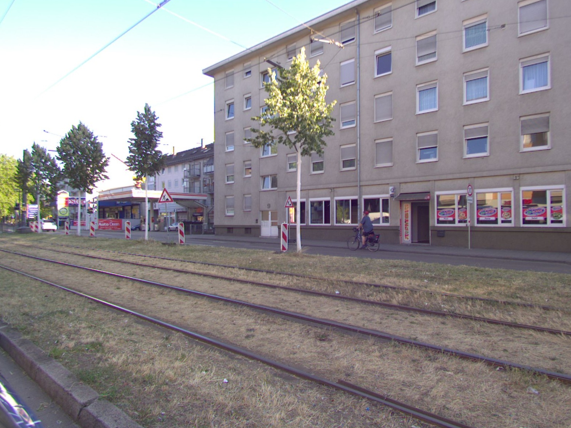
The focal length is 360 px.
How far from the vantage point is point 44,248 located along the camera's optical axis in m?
20.3

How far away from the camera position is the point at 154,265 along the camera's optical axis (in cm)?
1168

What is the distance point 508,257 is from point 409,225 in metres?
6.56

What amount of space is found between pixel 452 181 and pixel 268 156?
13932mm

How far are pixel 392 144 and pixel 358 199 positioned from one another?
12.8 feet

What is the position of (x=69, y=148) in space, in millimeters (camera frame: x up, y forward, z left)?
(4474, 25476, 15097)

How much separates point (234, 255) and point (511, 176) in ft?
44.9

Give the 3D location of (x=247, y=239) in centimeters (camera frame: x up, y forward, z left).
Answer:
(-190, 2800, 293)

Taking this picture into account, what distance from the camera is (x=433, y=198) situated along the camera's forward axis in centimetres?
1973

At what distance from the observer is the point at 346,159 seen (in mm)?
23477

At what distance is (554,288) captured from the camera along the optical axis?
6867mm

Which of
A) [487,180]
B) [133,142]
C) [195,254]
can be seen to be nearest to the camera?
[195,254]

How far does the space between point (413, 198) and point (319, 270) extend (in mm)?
11716

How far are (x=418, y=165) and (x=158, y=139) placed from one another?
14.5 m

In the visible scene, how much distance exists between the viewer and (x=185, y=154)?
2819 inches

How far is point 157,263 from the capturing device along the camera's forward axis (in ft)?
39.9

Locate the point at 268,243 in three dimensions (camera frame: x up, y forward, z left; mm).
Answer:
(-1895, 24359, 1153)

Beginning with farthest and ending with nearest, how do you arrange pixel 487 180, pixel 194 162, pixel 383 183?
pixel 194 162
pixel 383 183
pixel 487 180

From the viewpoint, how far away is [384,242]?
1736 cm

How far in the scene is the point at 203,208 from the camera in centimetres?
5835

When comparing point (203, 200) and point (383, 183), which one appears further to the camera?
point (203, 200)

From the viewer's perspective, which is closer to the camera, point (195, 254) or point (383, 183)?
point (195, 254)

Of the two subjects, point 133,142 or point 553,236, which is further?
point 133,142
